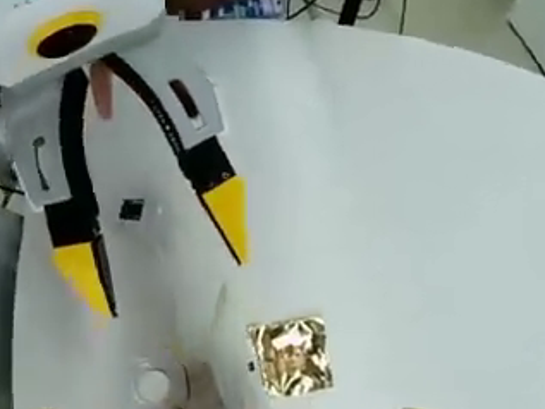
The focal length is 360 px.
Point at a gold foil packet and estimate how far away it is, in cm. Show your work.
Pixel: (293, 360)
Opposite edges: (284, 319), (298, 396)
Span in pixels = sqrt((298 - 284)^2 + (396 - 319)^2) = 78 px
True span ≈ 6.6 cm
Distance from the camera = focal length * true span / span in pixels = 360 * 6.6 / 78 = 30.5 cm
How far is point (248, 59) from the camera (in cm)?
39.5
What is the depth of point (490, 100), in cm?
40.4
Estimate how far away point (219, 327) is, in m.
0.30
